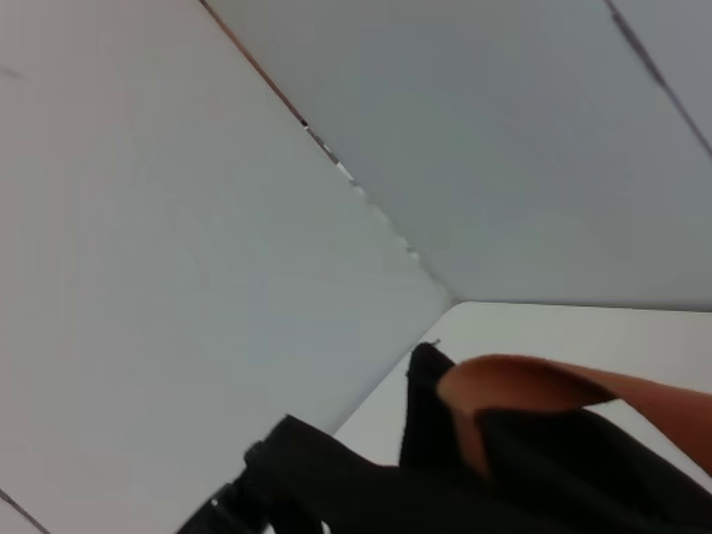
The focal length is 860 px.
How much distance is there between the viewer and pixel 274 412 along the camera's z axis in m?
0.788

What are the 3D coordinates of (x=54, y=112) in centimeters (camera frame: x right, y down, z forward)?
(-24.3, -12.5, 70.1)

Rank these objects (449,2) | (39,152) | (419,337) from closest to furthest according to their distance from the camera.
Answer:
(449,2) < (39,152) < (419,337)

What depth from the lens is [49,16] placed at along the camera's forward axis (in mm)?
694

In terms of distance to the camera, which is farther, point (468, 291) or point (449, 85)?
point (468, 291)

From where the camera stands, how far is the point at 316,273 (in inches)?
31.23

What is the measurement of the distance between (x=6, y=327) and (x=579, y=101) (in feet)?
1.572

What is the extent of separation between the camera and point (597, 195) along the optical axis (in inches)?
21.36

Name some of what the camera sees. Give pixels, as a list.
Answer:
- bag [559, 506]

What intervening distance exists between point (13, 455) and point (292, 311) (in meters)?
0.257

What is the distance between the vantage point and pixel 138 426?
74.4cm

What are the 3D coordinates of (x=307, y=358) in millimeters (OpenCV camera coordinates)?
(-45, 85, 796)

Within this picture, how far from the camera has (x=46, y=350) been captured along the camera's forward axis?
71.1 centimetres

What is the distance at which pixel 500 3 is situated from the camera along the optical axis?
1.554 feet

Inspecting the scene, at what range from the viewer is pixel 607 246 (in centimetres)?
57.6

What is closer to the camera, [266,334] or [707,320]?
[707,320]

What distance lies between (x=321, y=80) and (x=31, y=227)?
0.858 feet

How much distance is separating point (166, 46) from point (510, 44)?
349mm
